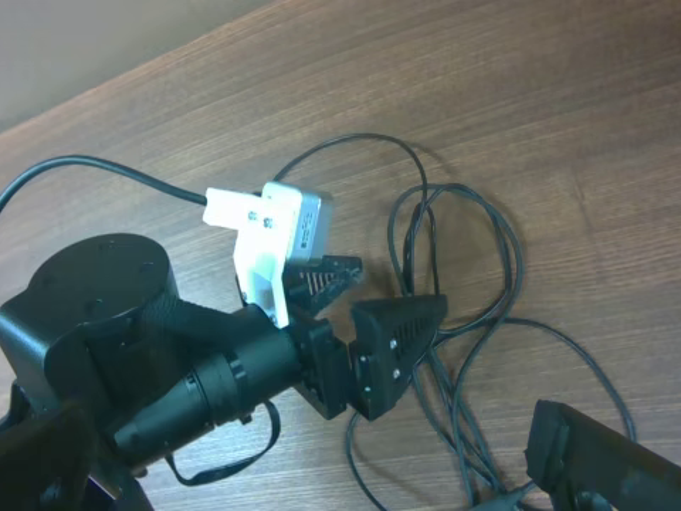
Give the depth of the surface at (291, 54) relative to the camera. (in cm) 46.8 cm
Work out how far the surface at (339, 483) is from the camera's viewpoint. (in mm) 353 mm
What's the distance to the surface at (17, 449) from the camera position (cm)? 6.9 cm
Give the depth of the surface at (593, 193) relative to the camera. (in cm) 34.9 cm
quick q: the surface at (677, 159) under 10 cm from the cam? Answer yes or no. No
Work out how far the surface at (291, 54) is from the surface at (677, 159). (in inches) 13.7 in
